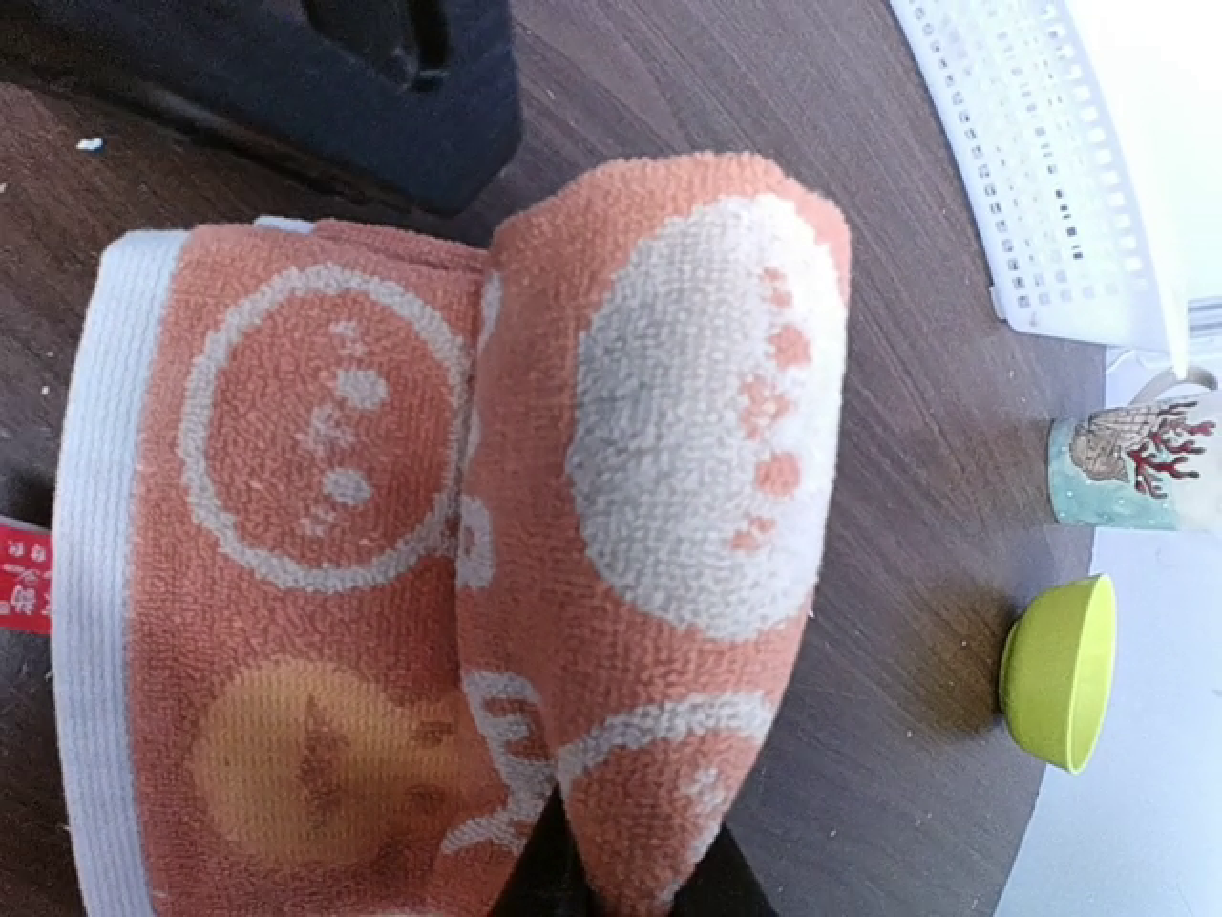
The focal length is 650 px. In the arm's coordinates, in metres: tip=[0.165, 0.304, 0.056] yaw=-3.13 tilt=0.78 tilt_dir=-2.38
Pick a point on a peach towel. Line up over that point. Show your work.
Peach towel: at (440, 530)
Going straight down, the gripper lands at: (498, 723)
Offset right in the picture ≈ -0.021 m
Offset up in the picture ≈ 0.044 m
Picture right, in the arm's axes = (cos(yaw), sin(yaw)) = (cos(-3.13), sin(-3.13)) = (-1.000, -0.012)
Picture up, in the arm's axes = (-sin(yaw), cos(yaw)) = (0.012, -1.000)
Move = offset right × picture right + offset up × picture up = -0.021 × (-1.000, -0.012) + 0.044 × (0.012, -1.000) = (0.022, -0.044) m
New position = tip + move = (0.165, 0.304) + (0.022, -0.044) = (0.187, 0.260) m
Distance to move = √(0.022² + (-0.044)²) = 0.049 m
Lined up before the move (within 0.02 m)? 0.049 ≥ 0.02, so no
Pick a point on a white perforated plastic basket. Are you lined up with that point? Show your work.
White perforated plastic basket: at (1016, 94)
Going straight down, the gripper lands at: (498, 723)
Offset right in the picture ≈ 0.243 m
Offset up in the picture ≈ 0.245 m
Picture right, in the arm's axes = (cos(yaw), sin(yaw)) = (cos(-3.13), sin(-3.13)) = (-1.000, -0.012)
Picture up, in the arm's axes = (-sin(yaw), cos(yaw)) = (0.012, -1.000)
Move = offset right × picture right + offset up × picture up = 0.243 × (-1.000, -0.012) + 0.245 × (0.012, -1.000) = (-0.240, -0.248) m
New position = tip + move = (0.165, 0.304) + (-0.240, -0.248) = (-0.075, 0.056) m
Distance to move = √((-0.240)² + (-0.248)²) = 0.345 m
Lined up (within 0.02 m)? 0.345 ≥ 0.02, so no
